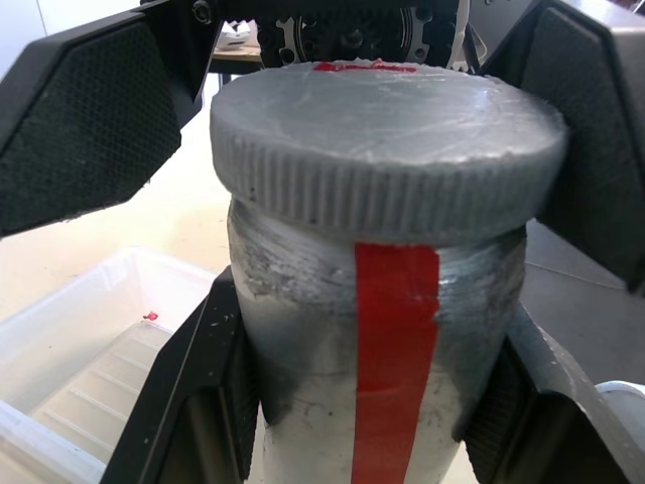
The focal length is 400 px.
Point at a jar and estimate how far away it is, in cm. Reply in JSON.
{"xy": [388, 344], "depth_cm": 5.5}
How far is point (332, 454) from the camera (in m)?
0.068
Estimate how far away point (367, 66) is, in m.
0.076
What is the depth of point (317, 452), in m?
0.069
